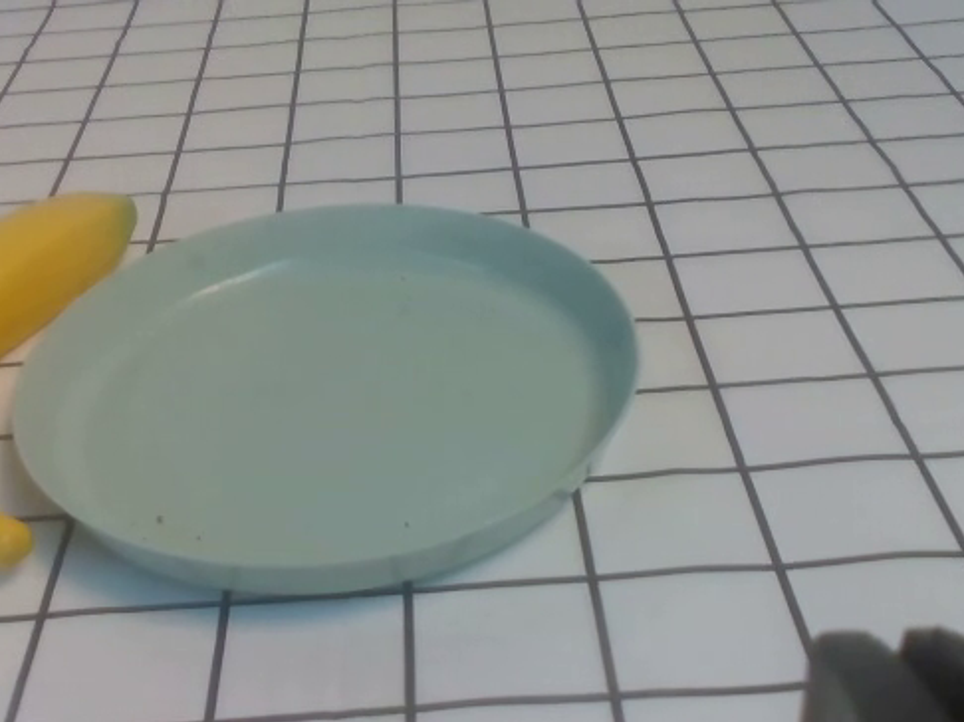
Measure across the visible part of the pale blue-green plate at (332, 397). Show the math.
Actual span ≈ 18.0 cm
Edge pixels: (16, 399), (627, 399)
Span in the image = 627 - 16 = 611 px
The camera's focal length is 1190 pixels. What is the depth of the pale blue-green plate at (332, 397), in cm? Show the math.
Depth = focal length · actual span / span in the image = 1190 · 18.0 / 611 = 35.1 cm
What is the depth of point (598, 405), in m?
0.359
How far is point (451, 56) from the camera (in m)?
0.581
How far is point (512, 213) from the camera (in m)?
0.464
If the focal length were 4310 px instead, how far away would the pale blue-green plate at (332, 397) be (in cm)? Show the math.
Depth = focal length · actual span / span in the image = 4310 · 18.0 / 611 = 127.0 cm
